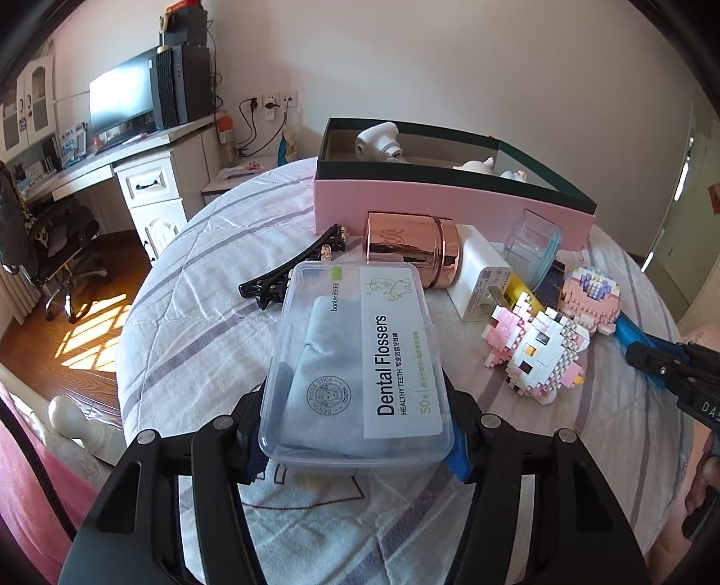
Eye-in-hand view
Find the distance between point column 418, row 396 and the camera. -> About 8.0 centimeters
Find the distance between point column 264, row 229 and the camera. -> About 20.9 centimeters
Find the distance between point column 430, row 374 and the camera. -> About 8.6 centimeters
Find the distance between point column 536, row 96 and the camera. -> About 98.8 centimeters
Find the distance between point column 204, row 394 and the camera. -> About 10.9 centimeters
